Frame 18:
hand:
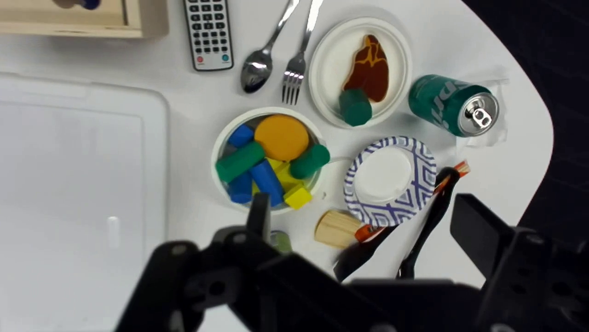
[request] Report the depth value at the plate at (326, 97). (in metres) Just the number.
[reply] 0.479
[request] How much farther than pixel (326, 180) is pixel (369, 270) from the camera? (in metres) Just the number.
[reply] 0.090
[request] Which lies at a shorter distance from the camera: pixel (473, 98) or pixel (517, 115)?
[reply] pixel (473, 98)
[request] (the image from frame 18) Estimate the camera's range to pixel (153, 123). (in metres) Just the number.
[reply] 0.444
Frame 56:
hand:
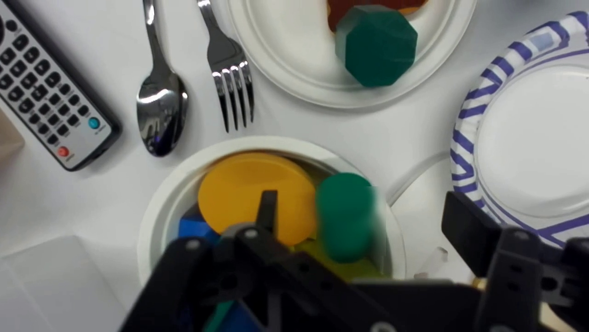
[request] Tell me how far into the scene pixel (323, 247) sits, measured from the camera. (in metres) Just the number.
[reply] 0.196
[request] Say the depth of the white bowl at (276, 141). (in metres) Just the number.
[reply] 0.179
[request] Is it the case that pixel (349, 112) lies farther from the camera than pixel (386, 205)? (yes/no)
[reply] Yes.
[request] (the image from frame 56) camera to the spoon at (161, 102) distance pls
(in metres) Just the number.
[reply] 0.215
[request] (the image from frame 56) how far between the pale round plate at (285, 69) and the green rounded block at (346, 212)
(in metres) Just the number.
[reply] 0.105
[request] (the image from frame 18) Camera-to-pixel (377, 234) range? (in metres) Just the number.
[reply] 0.568
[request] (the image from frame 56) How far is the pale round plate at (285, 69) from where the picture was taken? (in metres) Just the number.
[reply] 0.215
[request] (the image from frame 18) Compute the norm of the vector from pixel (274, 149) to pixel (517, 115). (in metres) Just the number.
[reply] 0.409
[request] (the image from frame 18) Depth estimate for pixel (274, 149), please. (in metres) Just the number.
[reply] 0.448
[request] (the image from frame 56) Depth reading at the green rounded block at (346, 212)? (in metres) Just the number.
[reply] 0.159
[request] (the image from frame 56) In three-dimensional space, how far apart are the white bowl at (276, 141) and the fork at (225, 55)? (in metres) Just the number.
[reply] 0.082
